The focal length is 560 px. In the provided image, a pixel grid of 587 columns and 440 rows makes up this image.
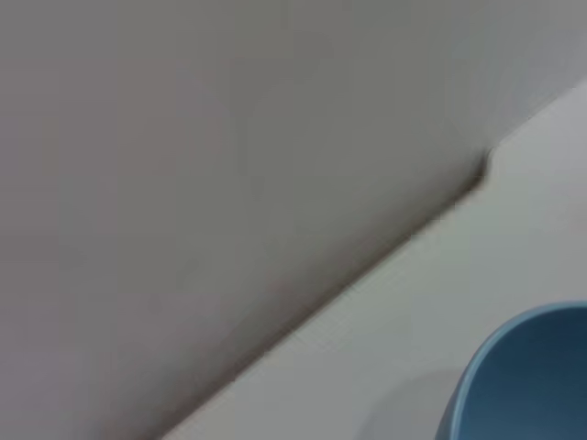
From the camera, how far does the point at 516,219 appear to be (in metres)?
0.407

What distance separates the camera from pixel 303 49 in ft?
0.889

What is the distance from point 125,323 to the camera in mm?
286

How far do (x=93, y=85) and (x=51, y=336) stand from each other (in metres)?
0.120

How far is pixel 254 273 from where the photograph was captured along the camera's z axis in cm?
33.7

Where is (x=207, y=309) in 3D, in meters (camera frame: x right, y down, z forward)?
(-0.046, 0.051, 0.325)

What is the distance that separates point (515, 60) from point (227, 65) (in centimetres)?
26.3

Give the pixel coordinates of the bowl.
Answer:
[533, 386]

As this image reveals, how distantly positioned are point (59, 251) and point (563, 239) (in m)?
0.323

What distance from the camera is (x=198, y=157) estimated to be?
262 millimetres

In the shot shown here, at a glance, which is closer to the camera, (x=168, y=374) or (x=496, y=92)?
(x=168, y=374)

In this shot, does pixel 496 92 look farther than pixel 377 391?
Yes

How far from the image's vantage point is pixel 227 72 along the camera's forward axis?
0.815 feet

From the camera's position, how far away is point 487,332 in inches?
13.46

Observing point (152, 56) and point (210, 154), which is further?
point (210, 154)

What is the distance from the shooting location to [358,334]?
0.352 metres

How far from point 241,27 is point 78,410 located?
0.211 metres

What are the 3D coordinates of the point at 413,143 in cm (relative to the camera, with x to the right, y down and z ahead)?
(8.6, -5.4, 38.1)
